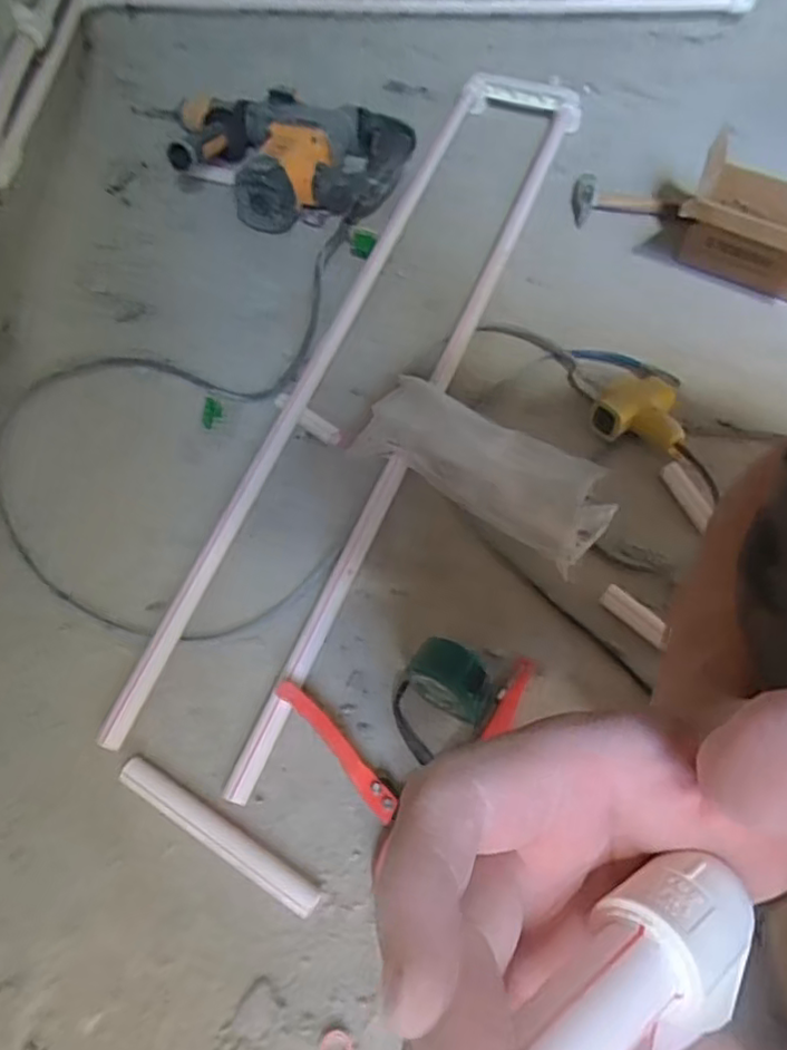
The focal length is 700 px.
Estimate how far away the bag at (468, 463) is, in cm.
66.5
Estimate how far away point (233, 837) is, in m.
0.492
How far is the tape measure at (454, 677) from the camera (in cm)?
54.4
